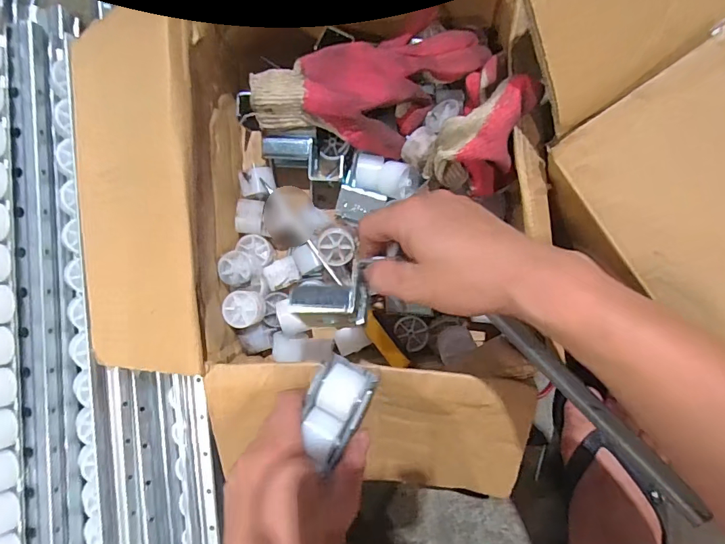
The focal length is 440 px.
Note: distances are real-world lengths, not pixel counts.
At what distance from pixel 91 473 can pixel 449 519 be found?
0.356 meters

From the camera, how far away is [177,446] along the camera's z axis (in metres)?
0.448

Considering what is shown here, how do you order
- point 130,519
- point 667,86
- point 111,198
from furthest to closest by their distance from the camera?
point 130,519 > point 111,198 > point 667,86

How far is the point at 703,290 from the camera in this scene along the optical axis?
0.302m

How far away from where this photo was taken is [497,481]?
39.2 cm

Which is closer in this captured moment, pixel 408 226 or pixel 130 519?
pixel 408 226

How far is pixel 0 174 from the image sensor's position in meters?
0.391

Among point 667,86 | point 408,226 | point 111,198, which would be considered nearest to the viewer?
point 408,226

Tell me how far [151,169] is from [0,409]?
248 mm

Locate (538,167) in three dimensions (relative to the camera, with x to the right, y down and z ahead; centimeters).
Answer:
(13.5, -8.1, 34.2)

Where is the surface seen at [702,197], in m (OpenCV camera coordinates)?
(0.233, -0.051, 0.303)

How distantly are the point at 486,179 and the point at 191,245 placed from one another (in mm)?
250

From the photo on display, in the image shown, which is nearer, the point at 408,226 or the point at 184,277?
the point at 408,226

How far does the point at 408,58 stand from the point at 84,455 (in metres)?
0.473

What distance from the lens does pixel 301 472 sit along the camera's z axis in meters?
0.281

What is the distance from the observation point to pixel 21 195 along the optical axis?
0.403m

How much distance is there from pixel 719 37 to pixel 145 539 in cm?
62.7

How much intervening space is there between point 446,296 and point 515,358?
132 mm

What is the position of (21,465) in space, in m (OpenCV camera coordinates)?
(-0.304, 0.172, 0.395)

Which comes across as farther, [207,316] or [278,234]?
[278,234]

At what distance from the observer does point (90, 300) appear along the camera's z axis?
0.400 m

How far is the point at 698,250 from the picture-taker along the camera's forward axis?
1.001ft

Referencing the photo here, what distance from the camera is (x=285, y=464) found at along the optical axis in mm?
279
